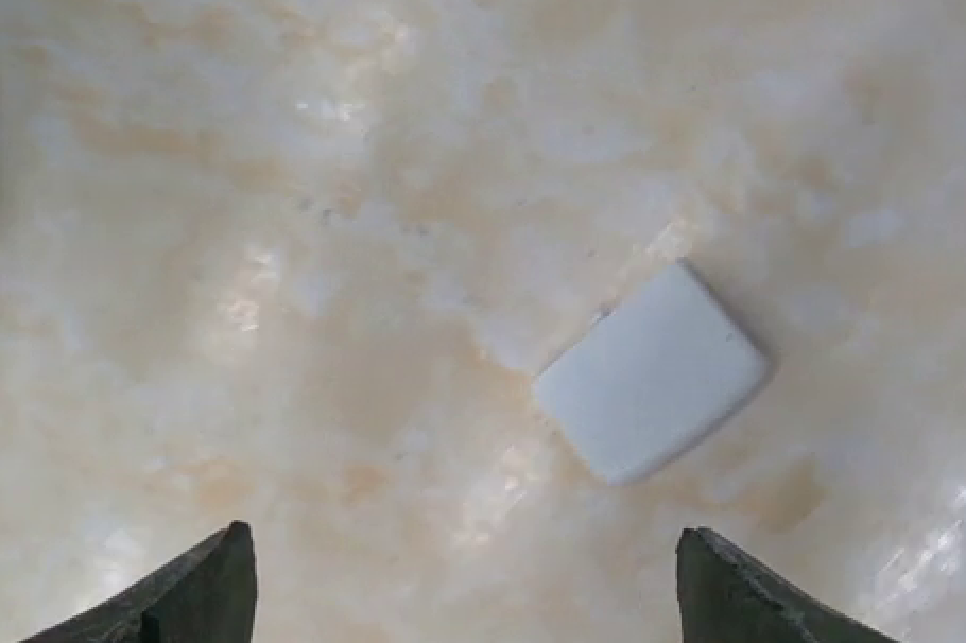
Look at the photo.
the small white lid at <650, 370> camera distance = 0.225 metres
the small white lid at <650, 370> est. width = 0.050 metres
